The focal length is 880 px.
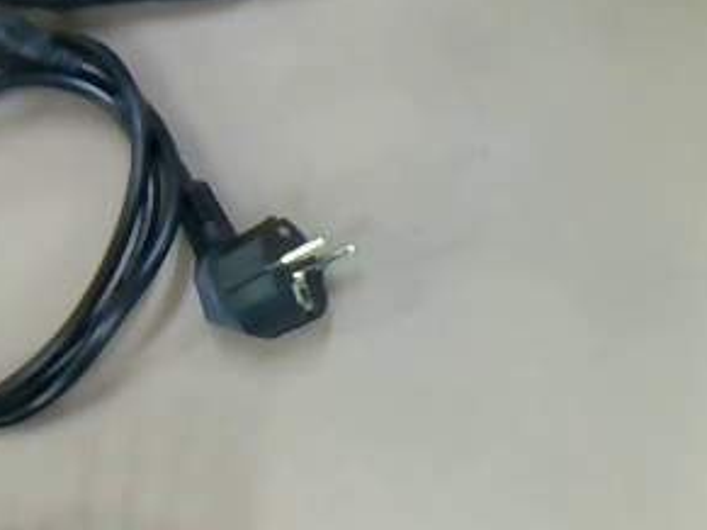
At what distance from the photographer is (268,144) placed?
1.062ft

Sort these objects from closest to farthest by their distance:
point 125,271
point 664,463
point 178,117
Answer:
point 664,463 → point 125,271 → point 178,117

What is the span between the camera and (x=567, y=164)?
1.000 feet

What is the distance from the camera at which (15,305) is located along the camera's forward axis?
334 millimetres

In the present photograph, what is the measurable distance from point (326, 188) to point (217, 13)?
0.279 feet

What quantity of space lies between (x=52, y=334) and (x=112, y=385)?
0.108ft

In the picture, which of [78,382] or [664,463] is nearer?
[664,463]

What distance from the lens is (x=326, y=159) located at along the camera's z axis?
319mm

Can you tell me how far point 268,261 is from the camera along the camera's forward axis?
11.35 inches

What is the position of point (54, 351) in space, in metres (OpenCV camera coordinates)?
(-0.108, 0.028, 0.306)

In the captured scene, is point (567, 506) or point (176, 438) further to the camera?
point (176, 438)

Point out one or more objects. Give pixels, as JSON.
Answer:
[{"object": "plug cable", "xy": [253, 288]}]

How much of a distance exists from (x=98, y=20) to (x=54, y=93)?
0.111ft

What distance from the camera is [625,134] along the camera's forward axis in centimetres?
30.3

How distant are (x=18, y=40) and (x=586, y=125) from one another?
214mm

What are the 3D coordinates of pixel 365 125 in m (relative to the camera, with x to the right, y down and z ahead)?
(0.004, -0.051, 0.318)

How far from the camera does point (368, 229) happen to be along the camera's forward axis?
0.31m

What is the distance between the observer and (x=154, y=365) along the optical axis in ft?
1.05
